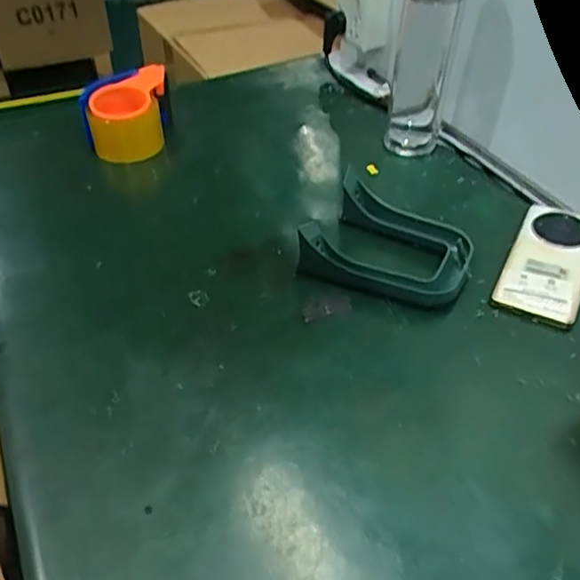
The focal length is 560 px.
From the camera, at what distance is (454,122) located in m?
0.795

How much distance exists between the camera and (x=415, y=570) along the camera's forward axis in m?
0.379

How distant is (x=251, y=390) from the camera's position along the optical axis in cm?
48.1

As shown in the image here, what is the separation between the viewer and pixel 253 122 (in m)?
0.849

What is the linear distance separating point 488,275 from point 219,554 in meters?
0.383

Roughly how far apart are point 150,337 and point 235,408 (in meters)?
0.115

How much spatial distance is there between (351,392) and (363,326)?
8.2 centimetres

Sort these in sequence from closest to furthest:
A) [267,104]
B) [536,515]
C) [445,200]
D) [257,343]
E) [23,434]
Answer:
[536,515] → [23,434] → [257,343] → [445,200] → [267,104]

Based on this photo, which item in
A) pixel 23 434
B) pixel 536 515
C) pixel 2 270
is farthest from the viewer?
pixel 2 270

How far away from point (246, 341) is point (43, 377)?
192 mm

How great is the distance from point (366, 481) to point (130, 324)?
267mm

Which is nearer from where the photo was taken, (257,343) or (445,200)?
(257,343)

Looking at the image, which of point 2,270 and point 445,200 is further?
point 445,200

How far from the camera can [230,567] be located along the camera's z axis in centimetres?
37.4

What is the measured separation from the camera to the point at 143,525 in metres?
0.389

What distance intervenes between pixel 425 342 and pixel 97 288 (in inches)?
13.13

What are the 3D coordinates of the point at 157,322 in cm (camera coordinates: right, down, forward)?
(-12.9, 3.2, 53.4)

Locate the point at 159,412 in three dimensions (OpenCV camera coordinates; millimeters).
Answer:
(-111, 104, 463)

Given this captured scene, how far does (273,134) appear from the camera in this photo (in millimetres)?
827

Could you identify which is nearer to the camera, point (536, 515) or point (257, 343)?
point (536, 515)

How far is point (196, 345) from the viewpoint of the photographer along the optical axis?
51.5cm

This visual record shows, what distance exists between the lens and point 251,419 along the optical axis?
46.1 cm

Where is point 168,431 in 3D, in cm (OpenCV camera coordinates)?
(-10.1, 11.7, 44.9)
